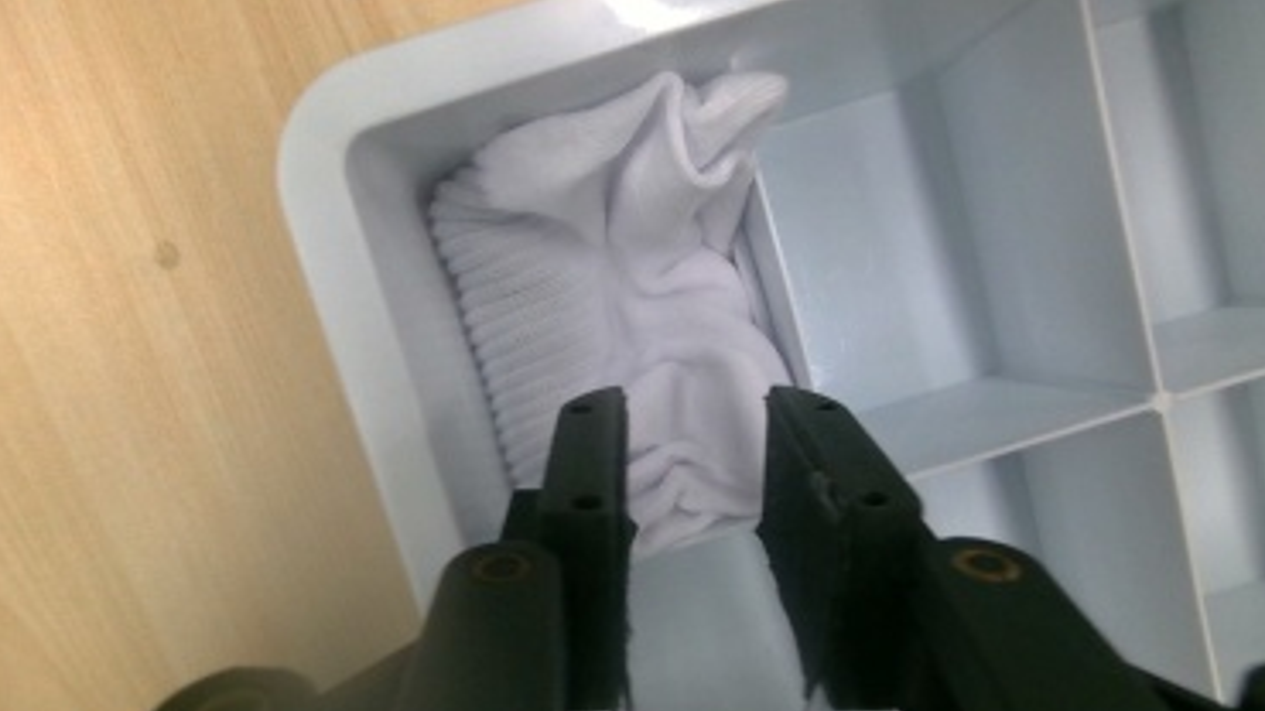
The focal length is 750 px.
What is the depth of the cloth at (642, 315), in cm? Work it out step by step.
True size ~ 5.4 cm
Edges: (464, 318), (754, 314)
Size in pixels = sqrt((754 - 464)**2 + (318 - 314)**2) = 290 px
Distance = focal length * true size / size in pixels = 750 * 5.4 / 290 = 14.0 cm
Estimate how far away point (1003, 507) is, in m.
0.189
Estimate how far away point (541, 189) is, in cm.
11.8
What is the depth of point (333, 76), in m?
0.095
